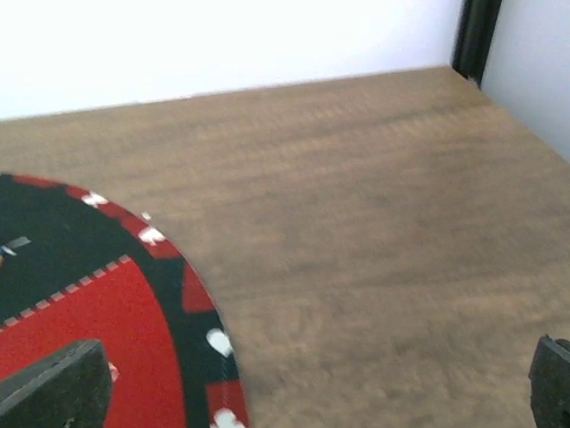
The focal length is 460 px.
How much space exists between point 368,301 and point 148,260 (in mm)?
125

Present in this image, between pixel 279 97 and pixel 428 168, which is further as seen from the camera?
pixel 279 97

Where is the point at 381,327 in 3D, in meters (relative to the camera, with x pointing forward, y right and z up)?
(0.224, 0.048, -0.056)

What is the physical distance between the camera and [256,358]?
0.707 ft

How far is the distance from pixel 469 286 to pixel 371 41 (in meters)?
0.32

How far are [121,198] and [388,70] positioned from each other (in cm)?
32.6

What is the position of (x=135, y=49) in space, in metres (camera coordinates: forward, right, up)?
(0.424, -0.137, 0.151)

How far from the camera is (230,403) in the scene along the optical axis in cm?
19.7

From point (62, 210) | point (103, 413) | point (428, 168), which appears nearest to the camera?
point (103, 413)

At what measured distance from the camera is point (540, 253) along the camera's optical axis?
257mm

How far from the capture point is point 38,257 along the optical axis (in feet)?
0.89

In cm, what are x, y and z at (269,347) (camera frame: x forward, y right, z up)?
(22.0, -0.7, -6.3)

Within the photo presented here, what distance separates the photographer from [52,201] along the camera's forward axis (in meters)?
0.31

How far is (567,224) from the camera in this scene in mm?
274

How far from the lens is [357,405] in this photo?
19.5cm

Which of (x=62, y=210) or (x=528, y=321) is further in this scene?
(x=62, y=210)

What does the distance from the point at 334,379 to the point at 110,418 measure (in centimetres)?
9.6

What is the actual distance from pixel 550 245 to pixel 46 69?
43.0 cm

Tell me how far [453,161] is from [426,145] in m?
0.03

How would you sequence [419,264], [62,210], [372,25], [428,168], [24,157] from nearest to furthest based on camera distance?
[419,264], [62,210], [428,168], [24,157], [372,25]

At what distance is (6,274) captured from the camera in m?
0.26

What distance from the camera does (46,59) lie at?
41.2 centimetres

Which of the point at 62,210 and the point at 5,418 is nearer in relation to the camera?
the point at 5,418
